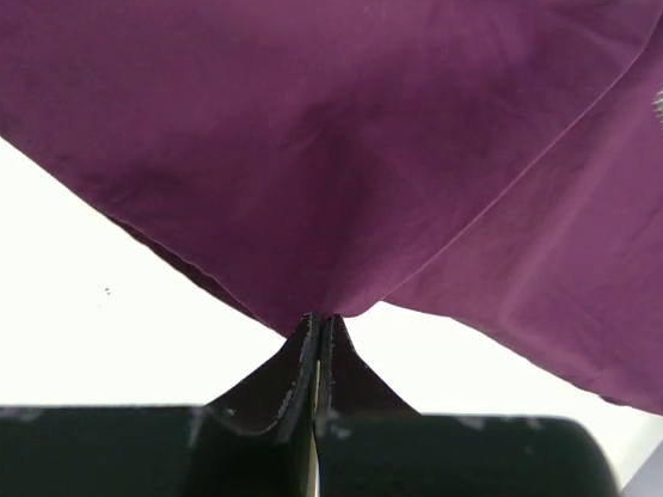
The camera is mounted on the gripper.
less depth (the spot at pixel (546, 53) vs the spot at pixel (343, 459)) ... The spot at pixel (343, 459).
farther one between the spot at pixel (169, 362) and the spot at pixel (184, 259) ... The spot at pixel (169, 362).
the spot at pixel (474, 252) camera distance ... 322 mm.
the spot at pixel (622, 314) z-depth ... 473 mm.
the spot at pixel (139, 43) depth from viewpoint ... 232 mm.
